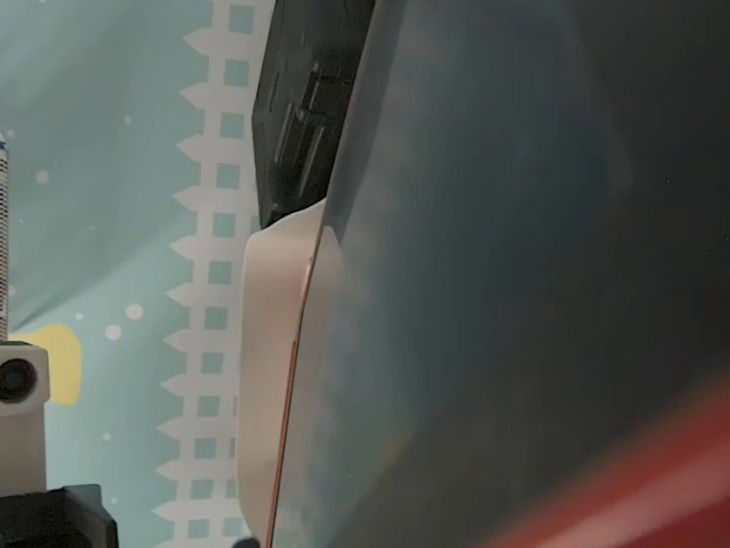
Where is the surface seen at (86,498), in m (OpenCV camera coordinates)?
(-0.137, 0.101, 0.274)

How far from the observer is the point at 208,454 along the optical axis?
2.709ft

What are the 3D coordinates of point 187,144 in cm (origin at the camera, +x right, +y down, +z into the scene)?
(-22.5, -15.3, 70.9)

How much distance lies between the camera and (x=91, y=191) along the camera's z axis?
0.683m

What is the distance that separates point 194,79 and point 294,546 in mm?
679

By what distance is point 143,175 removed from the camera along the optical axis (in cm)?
70.0

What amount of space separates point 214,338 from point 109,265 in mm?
167

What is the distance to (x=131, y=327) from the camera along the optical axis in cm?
74.3

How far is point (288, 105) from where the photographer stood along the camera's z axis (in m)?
0.512

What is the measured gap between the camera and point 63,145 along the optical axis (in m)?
0.659

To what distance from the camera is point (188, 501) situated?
83.6cm

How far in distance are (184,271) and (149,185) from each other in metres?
0.114

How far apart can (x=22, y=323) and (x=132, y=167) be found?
0.769ft

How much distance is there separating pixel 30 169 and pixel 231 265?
270mm

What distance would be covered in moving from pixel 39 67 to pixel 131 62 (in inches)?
4.08

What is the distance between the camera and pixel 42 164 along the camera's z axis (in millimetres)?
655

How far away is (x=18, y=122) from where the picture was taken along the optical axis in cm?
63.6

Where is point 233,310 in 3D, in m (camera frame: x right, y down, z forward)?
(-0.183, 0.045, 0.784)
